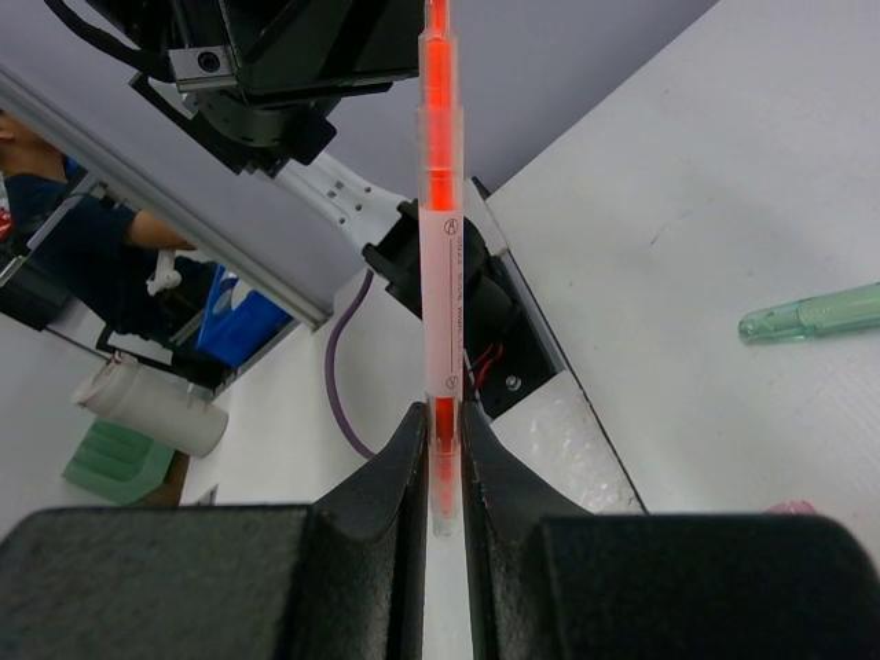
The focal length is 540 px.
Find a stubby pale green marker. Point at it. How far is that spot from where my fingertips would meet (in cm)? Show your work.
Where the fingertips would meet: at (445, 403), depth ≈ 14.9 cm
Stubby pale green marker: at (811, 314), depth ≈ 32.7 cm
Forward = object depth − fingertip depth = 32.7 − 14.9 = 17.8 cm
Right of the fingertips ≈ 22.2 cm
Down from the fingertips ≈ -3.3 cm
Distance = √(forward² + right² + down²) = √(17.8² + 22.2² + (-3.3)²) = 28.6 cm
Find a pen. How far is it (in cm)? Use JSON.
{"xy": [440, 206], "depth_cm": 11.5}
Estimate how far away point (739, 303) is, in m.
0.377
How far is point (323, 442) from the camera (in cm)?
62.5
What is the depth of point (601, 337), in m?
0.443
